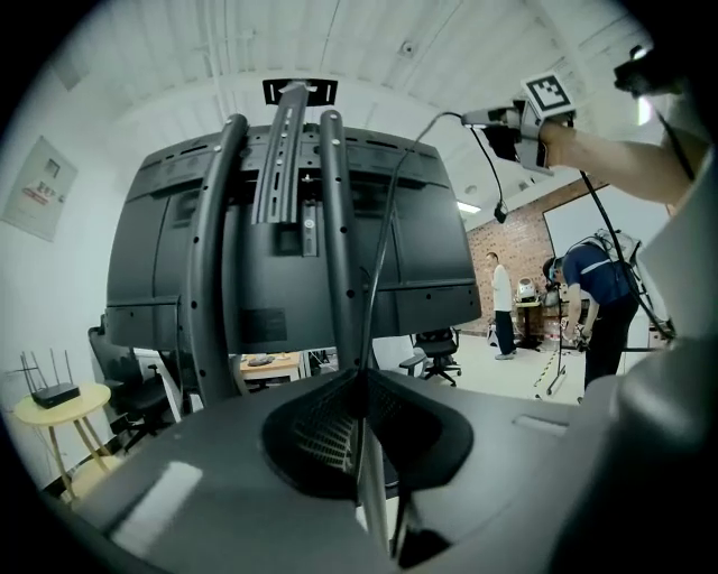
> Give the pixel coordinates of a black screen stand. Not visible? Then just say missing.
(282, 164)
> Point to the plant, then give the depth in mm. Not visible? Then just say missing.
missing
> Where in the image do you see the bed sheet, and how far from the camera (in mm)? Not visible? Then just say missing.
missing
